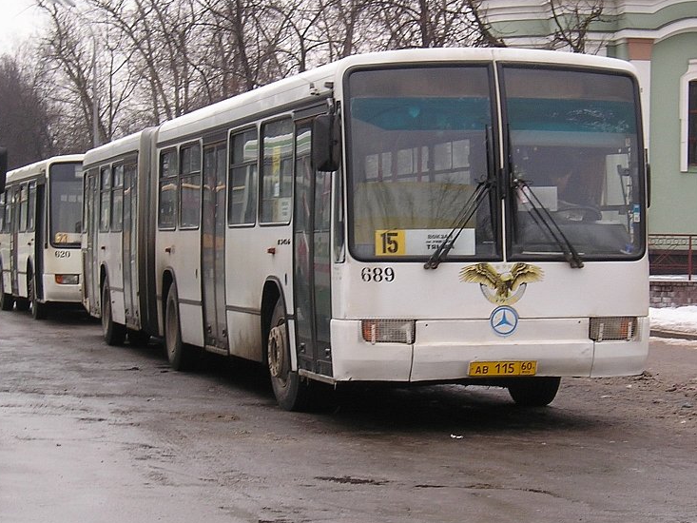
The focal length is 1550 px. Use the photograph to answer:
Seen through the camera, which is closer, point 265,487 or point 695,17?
point 265,487

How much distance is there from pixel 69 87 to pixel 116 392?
55868 millimetres

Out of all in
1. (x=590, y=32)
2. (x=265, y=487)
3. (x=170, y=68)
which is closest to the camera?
(x=265, y=487)

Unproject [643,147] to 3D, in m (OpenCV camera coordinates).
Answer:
(2.35, -0.91, 12.34)

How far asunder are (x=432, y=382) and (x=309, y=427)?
3.70ft

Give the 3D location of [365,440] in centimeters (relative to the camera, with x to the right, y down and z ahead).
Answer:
(13, 135, 1169)

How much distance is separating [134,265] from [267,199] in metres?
6.30

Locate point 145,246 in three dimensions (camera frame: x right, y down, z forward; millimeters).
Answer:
(-2512, -182, 19293)

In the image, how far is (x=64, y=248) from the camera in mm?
28428

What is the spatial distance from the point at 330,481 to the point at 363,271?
2.42 meters

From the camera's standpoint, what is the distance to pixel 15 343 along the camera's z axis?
22.2 meters

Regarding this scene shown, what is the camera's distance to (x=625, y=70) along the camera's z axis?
1245cm

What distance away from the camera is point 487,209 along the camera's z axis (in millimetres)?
11842

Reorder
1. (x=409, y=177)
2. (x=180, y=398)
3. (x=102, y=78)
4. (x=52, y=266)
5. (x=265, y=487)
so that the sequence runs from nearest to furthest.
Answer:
(x=265, y=487)
(x=409, y=177)
(x=180, y=398)
(x=52, y=266)
(x=102, y=78)

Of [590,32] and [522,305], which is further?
[590,32]

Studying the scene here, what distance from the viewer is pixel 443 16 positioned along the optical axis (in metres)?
34.4

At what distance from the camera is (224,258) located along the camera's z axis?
15.4m

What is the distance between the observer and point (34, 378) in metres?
16.6

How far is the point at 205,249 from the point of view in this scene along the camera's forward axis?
53.4 ft

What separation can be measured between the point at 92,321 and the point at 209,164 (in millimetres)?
13443

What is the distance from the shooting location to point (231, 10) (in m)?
43.7

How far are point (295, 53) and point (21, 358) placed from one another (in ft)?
81.7
